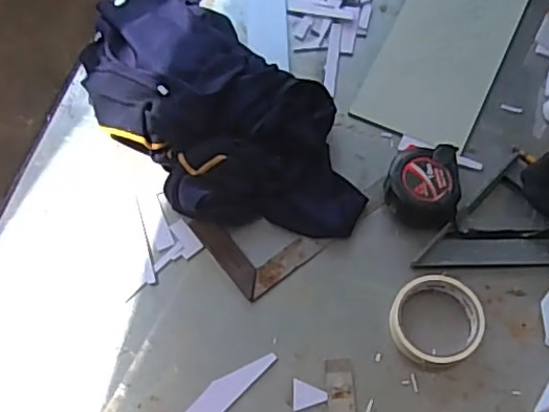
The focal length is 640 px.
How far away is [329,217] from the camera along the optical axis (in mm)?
694

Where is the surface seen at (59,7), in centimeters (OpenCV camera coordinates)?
(-59.0, -53.5, 183.0)

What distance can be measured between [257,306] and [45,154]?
31.0 centimetres

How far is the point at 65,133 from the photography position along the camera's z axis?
0.762 metres

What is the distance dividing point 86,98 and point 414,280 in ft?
1.450

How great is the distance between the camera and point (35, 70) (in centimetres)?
183.7

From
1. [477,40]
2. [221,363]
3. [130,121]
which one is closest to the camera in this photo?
[221,363]

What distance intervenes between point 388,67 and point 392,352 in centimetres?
35.3

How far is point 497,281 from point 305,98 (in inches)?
11.32

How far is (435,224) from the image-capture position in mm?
676

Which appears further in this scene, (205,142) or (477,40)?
(477,40)

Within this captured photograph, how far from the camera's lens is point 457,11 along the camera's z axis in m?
0.827

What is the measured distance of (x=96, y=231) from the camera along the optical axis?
70.6cm

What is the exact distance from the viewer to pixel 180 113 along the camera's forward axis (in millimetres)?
710

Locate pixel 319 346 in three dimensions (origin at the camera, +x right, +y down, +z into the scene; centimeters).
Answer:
(4.5, 14.4, 63.7)

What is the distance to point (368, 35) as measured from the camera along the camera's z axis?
32.10 inches

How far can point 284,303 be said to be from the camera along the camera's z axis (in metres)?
0.660

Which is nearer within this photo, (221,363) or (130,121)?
(221,363)

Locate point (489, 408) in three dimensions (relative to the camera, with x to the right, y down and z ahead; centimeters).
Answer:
(21.0, 19.8, 60.4)

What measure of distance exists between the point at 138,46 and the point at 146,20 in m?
0.042

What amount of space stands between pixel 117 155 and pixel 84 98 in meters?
0.096

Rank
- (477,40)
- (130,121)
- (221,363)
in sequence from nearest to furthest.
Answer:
(221,363)
(130,121)
(477,40)

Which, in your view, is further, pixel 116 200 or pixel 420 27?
pixel 420 27
